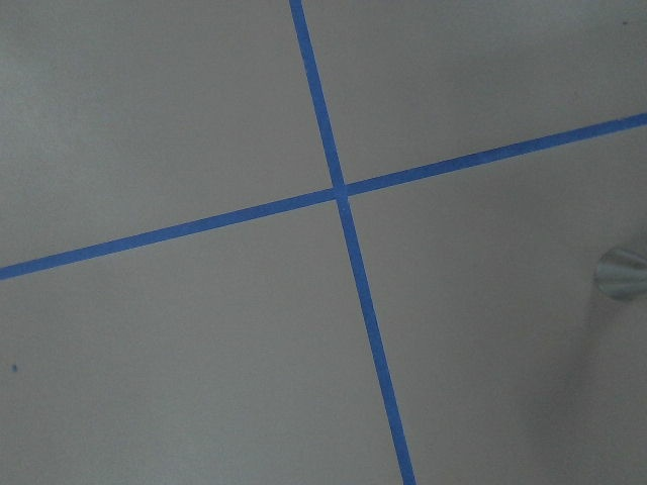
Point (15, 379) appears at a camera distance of 15.6 inches.
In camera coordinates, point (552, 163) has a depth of 15.1 inches.
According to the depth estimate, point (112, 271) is 15.5 inches from the camera.
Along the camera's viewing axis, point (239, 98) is 15.4 inches out.
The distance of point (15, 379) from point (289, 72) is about 13.7 inches.
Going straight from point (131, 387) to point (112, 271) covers 3.9 inches.
